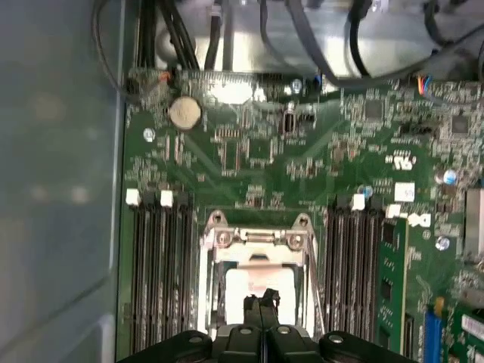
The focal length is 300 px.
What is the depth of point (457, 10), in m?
0.212
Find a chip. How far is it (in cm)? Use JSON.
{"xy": [459, 121], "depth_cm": 19.7}
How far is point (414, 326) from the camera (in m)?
0.196
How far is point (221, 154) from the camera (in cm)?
19.6
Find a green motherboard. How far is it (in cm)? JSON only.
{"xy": [379, 162], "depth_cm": 19.7}
